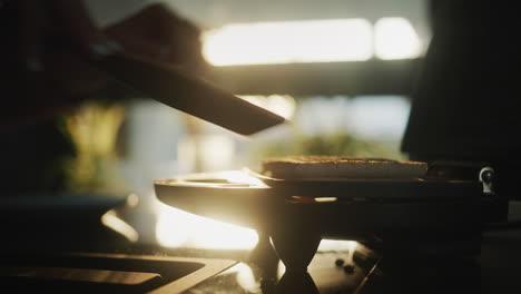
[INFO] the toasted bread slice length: 114 mm
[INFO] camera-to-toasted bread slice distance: 457 mm
